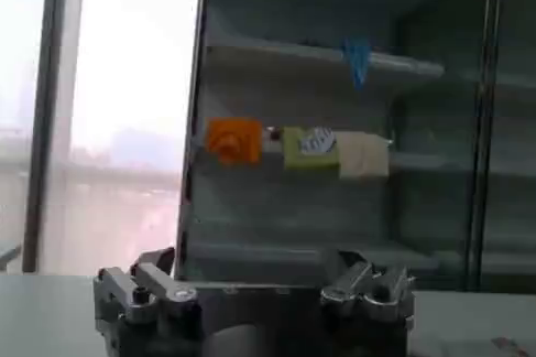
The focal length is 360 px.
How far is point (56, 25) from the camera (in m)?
1.72
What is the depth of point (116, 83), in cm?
172.7
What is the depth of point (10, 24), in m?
1.71
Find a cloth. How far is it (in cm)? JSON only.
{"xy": [362, 147], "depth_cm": 125.6}
